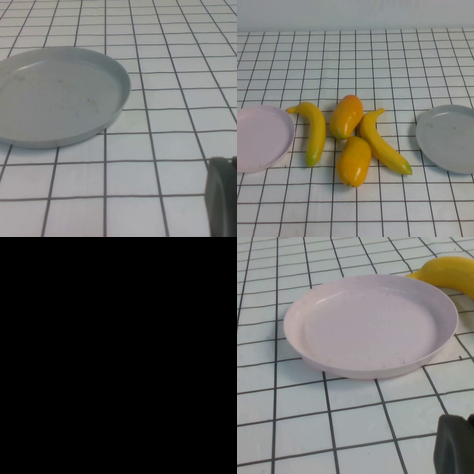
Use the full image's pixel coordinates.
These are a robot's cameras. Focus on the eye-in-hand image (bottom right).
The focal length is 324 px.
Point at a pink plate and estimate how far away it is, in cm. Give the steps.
Pixel: (372, 326)
Edges: (283, 326), (456, 326)
Size in pixels = 456 − 283 = 173 px
True size ≈ 18.1 cm
Distance from the camera = focal length × true size ÷ size in pixels = 324 × 18.1 ÷ 173 = 33.9 cm
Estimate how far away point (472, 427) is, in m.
0.099
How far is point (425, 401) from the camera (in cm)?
28.3
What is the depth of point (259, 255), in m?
0.557
